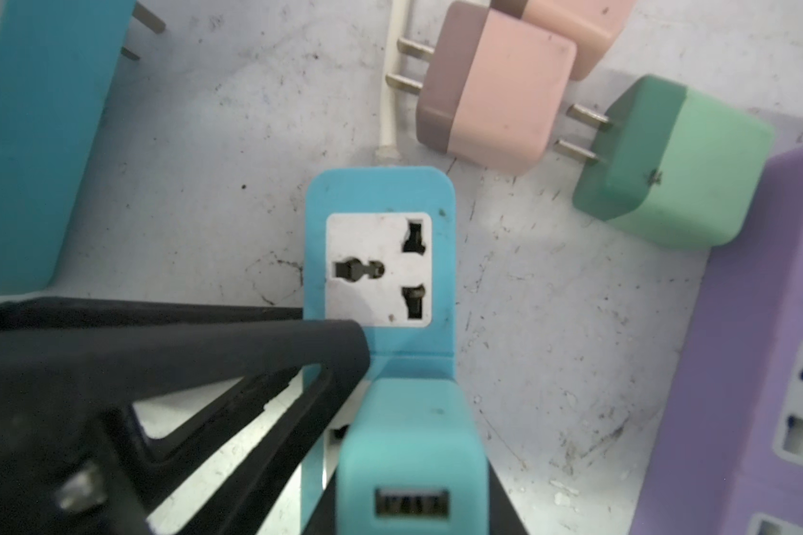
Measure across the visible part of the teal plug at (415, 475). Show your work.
Physical size ≈ 2.5 cm
Edge pixels: (335, 475), (488, 475)
Size in the image = 488 − 335 = 153 px
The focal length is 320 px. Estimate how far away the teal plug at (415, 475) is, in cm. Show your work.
Distance from the camera = focal length × physical size / size in the image = 320 × 2.5 / 153 = 5.2 cm
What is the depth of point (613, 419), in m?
0.126
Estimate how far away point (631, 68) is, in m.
0.131
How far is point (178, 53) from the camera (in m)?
0.142
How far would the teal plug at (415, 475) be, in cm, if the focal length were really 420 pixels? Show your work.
Distance from the camera = focal length × physical size / size in the image = 420 × 2.5 / 153 = 6.9 cm
